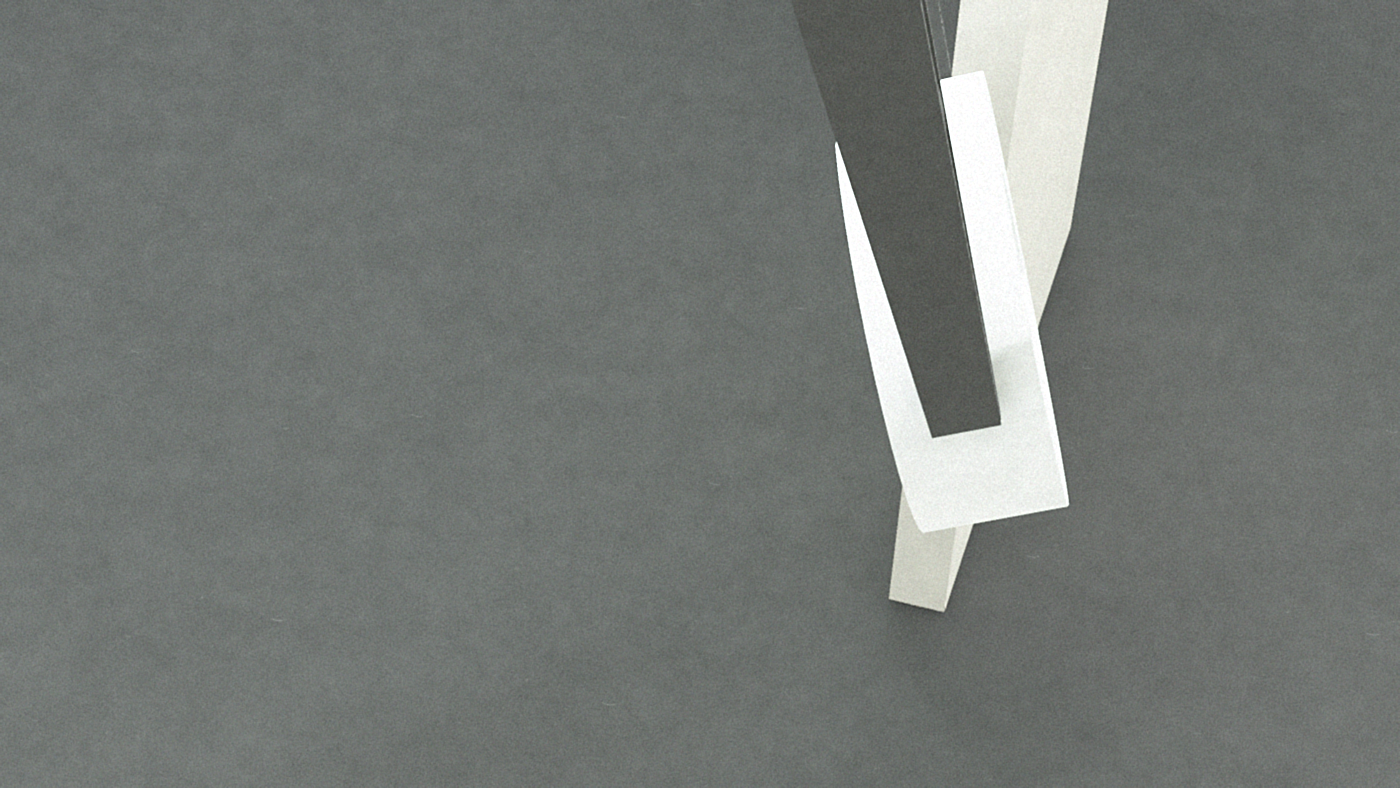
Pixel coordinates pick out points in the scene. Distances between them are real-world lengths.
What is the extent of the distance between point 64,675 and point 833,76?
1.541 metres

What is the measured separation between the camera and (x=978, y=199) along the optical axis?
259mm

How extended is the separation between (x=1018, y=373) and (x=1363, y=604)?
5.262 feet

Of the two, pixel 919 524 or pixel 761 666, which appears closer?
pixel 919 524

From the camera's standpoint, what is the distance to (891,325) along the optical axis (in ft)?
0.850

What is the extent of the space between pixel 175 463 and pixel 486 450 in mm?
264

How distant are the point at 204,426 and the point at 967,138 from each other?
1.703 meters

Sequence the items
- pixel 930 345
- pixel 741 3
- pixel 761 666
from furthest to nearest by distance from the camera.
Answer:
pixel 741 3, pixel 761 666, pixel 930 345

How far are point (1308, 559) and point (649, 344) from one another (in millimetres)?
618

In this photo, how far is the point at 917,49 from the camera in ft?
0.716

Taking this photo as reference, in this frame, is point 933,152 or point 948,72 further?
point 948,72

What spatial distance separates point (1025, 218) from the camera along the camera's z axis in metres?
1.700

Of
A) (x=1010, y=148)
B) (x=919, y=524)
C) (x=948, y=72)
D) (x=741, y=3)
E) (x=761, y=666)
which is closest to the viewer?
(x=919, y=524)

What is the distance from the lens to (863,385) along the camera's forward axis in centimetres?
198.1

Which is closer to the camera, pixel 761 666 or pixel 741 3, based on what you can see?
pixel 761 666

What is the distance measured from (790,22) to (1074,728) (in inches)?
44.24

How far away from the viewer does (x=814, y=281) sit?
83.06 inches

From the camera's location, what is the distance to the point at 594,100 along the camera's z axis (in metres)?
2.368

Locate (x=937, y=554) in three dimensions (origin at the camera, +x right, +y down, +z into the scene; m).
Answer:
(0.186, 0.126, 1.709)

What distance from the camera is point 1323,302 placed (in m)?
2.112

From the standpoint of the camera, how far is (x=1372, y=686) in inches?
66.85

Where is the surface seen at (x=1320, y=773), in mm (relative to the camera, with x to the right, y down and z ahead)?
(462, 283, 1623)

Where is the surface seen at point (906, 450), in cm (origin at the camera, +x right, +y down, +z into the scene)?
(2.5, 0.7, 26.5)
